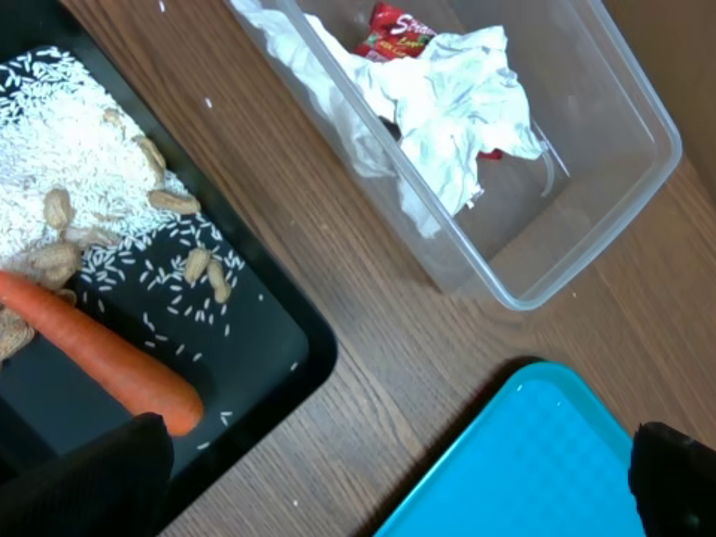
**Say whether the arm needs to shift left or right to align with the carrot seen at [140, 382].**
Easy: left.

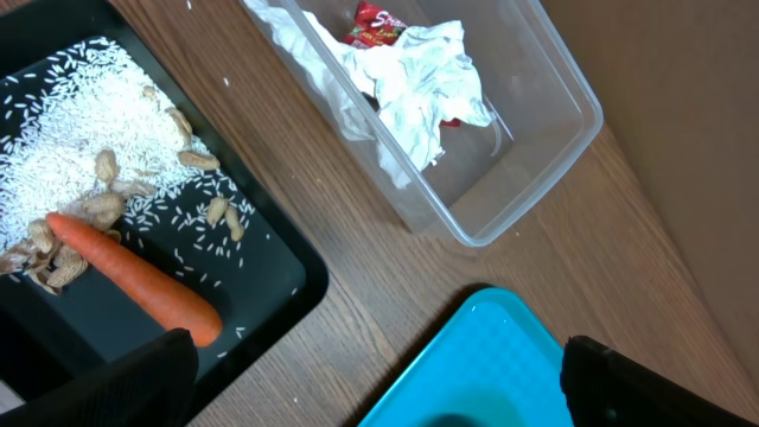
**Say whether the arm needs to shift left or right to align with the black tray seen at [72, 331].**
Easy: left.

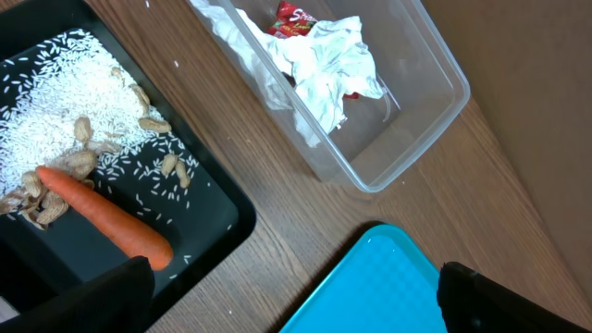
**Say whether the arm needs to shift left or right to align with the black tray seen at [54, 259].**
Easy: left.

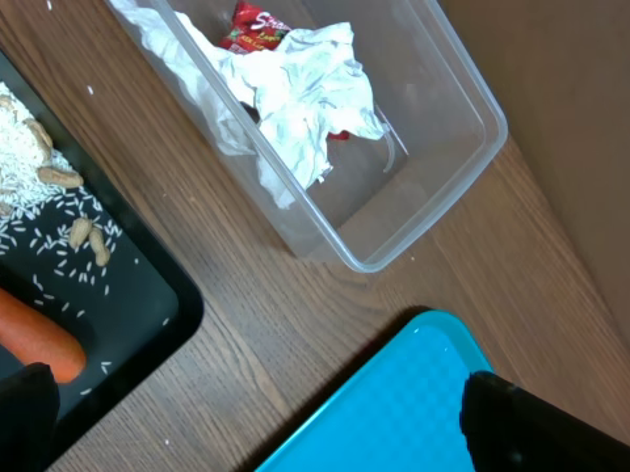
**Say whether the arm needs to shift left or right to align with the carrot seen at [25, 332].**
Easy: left.

